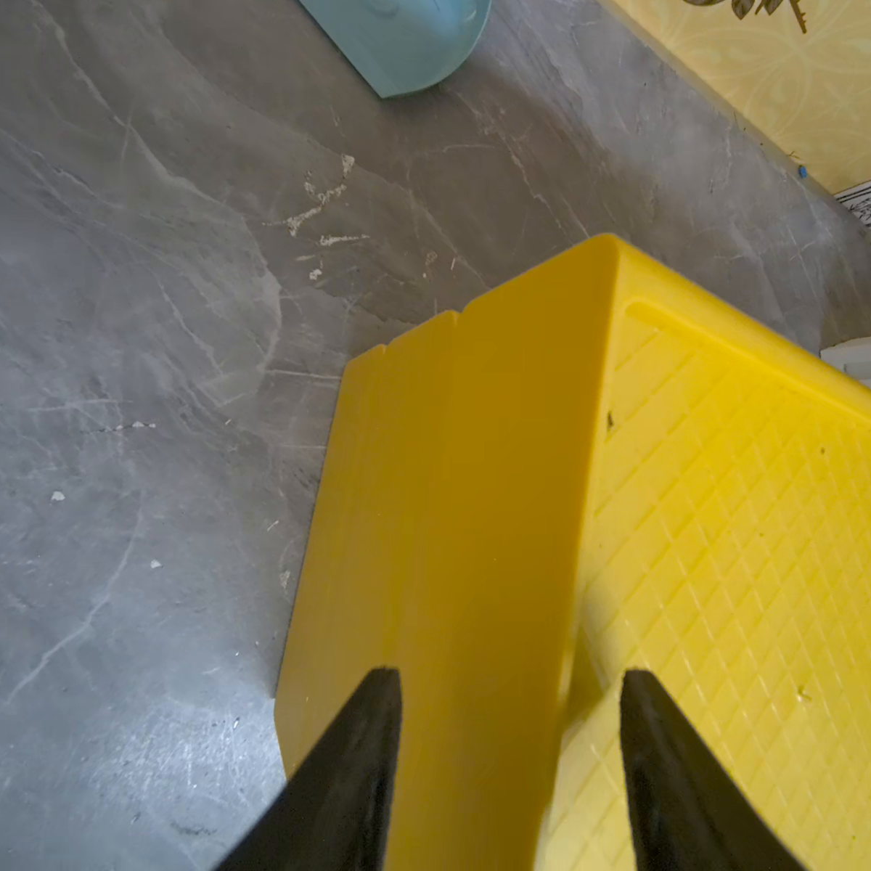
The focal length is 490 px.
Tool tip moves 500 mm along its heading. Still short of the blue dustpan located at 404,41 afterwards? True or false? false
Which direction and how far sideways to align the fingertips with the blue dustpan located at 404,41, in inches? left by 2.4 in
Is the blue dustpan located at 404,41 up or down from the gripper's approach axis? up
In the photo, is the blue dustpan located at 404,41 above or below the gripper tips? above
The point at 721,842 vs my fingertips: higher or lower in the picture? lower
